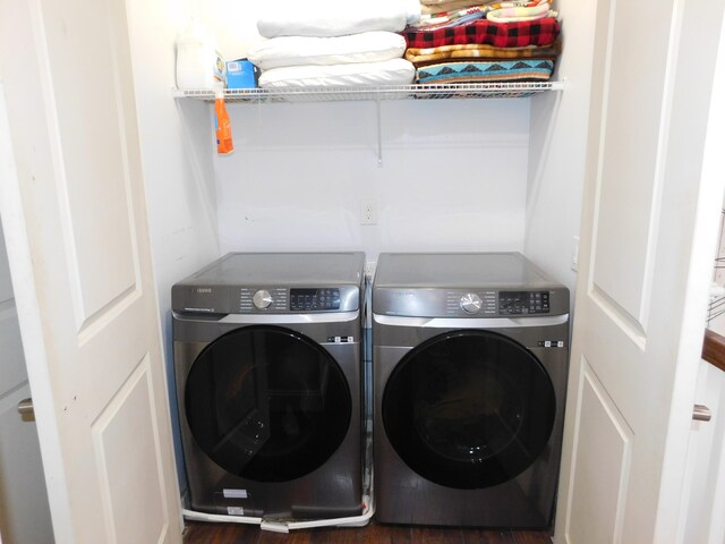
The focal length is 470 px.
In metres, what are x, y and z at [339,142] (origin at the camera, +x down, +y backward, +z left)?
(-0.57, -2.07, 0.10)

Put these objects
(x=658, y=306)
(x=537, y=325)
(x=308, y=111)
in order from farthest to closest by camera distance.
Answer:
1. (x=308, y=111)
2. (x=537, y=325)
3. (x=658, y=306)

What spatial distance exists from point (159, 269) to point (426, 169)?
1.17 metres

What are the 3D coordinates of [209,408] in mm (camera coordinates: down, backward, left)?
(458, -1582, 515)

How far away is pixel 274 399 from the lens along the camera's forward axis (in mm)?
1566

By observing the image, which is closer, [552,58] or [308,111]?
[552,58]

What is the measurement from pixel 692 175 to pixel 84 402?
3.70 feet

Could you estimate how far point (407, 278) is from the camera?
1608 millimetres

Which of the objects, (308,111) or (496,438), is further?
(308,111)

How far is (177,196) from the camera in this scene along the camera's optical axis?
1753 millimetres

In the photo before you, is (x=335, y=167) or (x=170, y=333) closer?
(x=170, y=333)

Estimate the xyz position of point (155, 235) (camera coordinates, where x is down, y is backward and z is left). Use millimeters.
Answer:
(-123, -1580, 693)

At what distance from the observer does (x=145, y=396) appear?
1237 mm

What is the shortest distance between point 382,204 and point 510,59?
30.5 inches

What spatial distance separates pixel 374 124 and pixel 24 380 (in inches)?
61.1

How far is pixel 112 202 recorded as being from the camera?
3.46 feet

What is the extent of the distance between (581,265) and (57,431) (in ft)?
4.07

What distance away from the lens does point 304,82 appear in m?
1.62

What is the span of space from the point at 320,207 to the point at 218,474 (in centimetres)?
115

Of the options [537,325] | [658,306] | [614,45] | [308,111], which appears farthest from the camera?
[308,111]

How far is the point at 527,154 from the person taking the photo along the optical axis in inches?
80.0

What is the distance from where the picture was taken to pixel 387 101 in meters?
2.02

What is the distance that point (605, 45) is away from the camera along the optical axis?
1118mm
